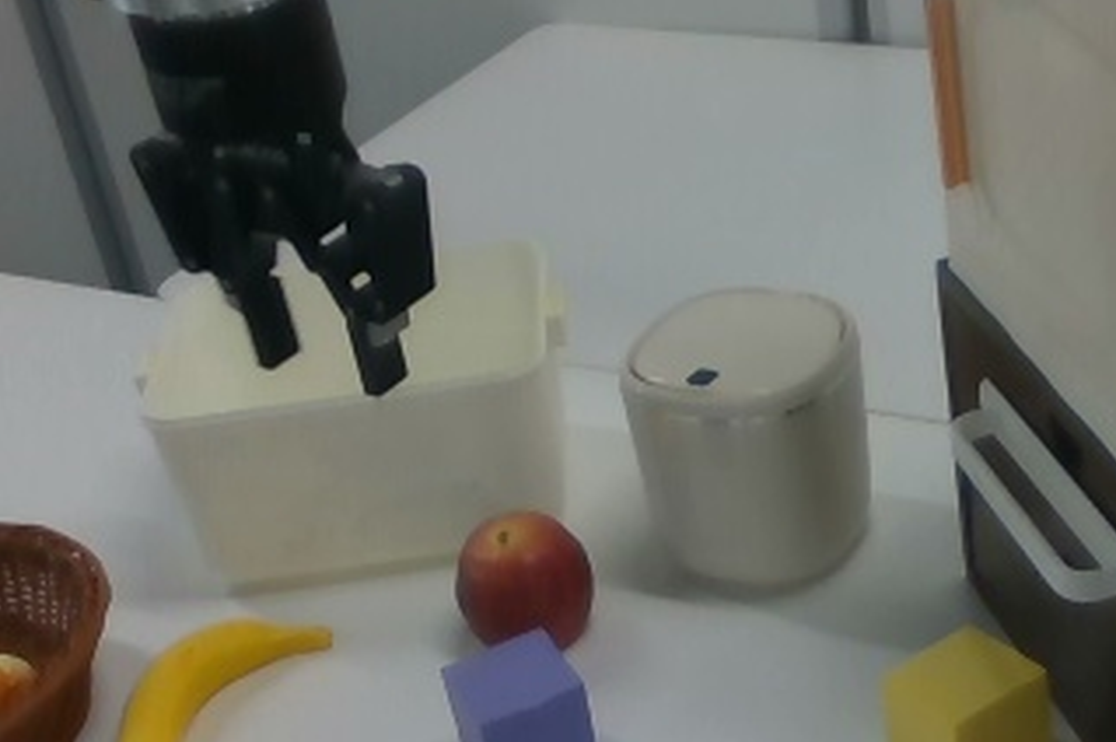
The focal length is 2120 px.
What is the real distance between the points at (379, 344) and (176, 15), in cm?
15.4
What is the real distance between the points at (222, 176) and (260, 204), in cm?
1.9
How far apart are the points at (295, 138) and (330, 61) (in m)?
0.033
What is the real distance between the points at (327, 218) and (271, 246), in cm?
6.7
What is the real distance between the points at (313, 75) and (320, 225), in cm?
6.4
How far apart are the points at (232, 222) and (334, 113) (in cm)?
7.2
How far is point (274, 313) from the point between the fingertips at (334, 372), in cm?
3.8
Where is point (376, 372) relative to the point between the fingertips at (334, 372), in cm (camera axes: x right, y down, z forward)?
2.4, 0.2, -3.1
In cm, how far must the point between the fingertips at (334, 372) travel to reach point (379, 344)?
4.8
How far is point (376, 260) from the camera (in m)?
0.840
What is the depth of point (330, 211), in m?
0.848
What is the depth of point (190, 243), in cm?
90.0
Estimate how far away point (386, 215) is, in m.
0.826
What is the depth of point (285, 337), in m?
0.930
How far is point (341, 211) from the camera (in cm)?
85.8
